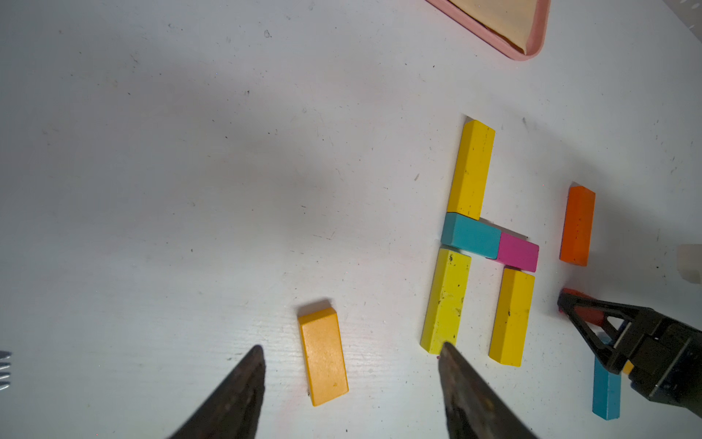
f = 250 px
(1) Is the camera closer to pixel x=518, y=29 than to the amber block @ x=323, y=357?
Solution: no
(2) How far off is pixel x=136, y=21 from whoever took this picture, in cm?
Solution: 16 centimetres from the camera.
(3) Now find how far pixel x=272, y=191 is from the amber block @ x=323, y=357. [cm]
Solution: About 12 centimetres apart.
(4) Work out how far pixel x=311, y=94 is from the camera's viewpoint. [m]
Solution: Close to 0.20 metres.
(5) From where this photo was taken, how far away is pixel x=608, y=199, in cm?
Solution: It's roughly 34 centimetres from the lens.
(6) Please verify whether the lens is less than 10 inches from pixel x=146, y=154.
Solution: yes
